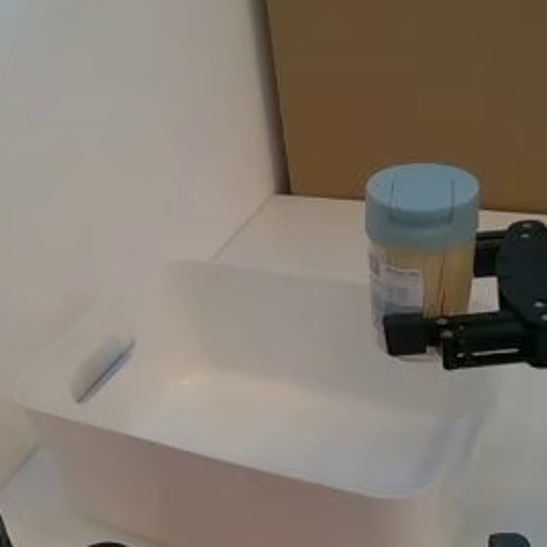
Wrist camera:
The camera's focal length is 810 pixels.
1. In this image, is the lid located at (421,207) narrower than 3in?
Yes.
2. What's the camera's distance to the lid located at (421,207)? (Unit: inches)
13.7in.
